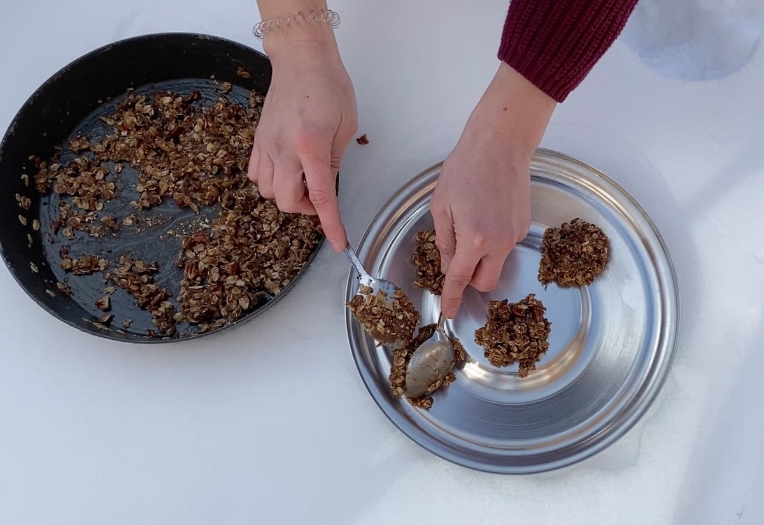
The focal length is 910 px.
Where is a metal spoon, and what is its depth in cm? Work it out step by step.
Pixel: (374, 291)
Opposite edges: (349, 245), (400, 347)
Apparent size = √((400 − 349)² + (347 − 245)²) = 114 px
True size ≈ 9.3 cm
Depth = focal length × true size ÷ apparent size = 910 × 9.3 ÷ 114 = 74.2 cm
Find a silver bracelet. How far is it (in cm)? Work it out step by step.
Pixel: (295, 20)
Opposite edges: (252, 28), (339, 14)
Apparent size = √((339 − 252)² + (28 − 14)²) = 88 px
True size ≈ 7.0 cm
Depth = focal length × true size ÷ apparent size = 910 × 7.0 ÷ 88 = 72.4 cm
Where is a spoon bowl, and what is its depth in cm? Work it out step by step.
Pixel: (430, 363)
Opposite edges: (411, 398), (444, 318)
Apparent size = √((444 − 411)² + (398 − 318)²) = 87 px
True size ≈ 7.0 cm
Depth = focal length × true size ÷ apparent size = 910 × 7.0 ÷ 87 = 73.2 cm
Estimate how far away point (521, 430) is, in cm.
74.0
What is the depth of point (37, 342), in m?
0.814
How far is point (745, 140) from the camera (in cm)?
80.9
